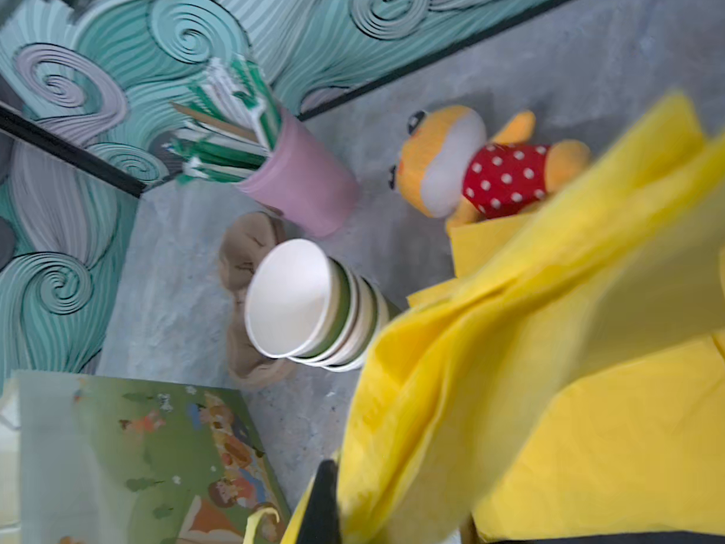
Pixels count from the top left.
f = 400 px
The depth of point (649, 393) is 29.3 cm.
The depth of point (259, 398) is 54.2 cm.
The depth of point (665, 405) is 28.6 cm.
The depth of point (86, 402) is 37.8 cm.
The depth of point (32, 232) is 75.5 cm.
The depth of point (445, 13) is 54.1 cm.
